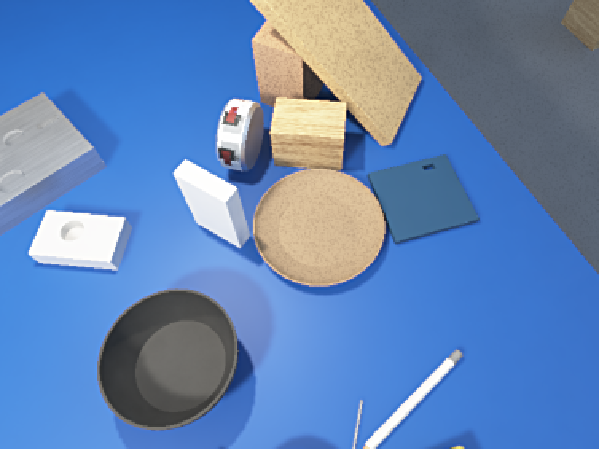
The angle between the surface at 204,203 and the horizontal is 90°.
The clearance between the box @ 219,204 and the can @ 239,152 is 5 cm.
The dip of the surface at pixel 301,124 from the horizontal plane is 0°.
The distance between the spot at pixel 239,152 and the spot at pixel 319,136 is 9 cm.
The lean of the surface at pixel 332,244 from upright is 90°.
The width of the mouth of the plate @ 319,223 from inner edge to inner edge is 15 cm.
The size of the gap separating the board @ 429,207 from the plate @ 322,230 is 1 cm.
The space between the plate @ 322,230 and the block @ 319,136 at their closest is 1 cm.
